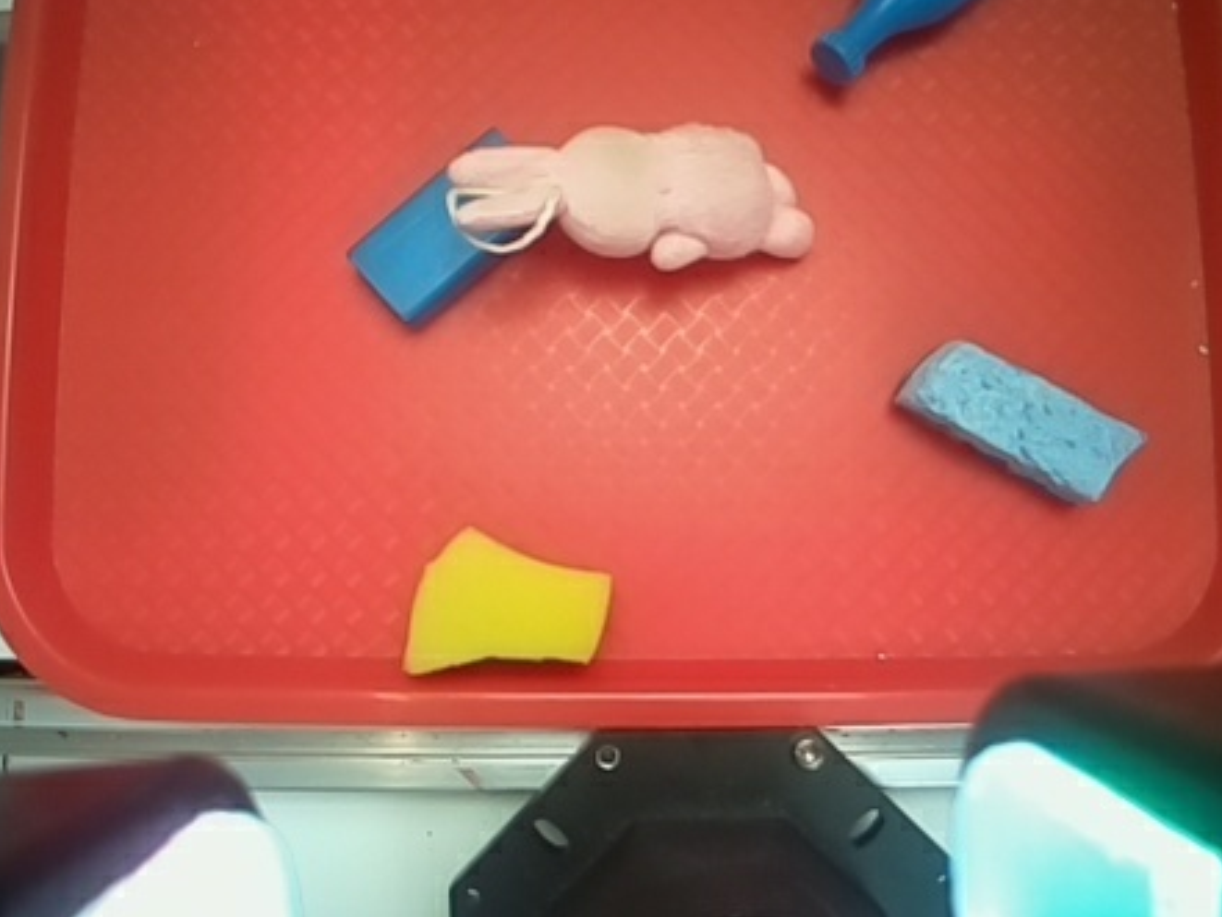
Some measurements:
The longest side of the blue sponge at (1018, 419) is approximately 3 in.
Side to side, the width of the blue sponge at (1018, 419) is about 1 in.
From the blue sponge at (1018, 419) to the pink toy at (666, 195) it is 5 in.
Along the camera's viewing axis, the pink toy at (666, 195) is 10 in out.
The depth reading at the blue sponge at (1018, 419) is 11 in.
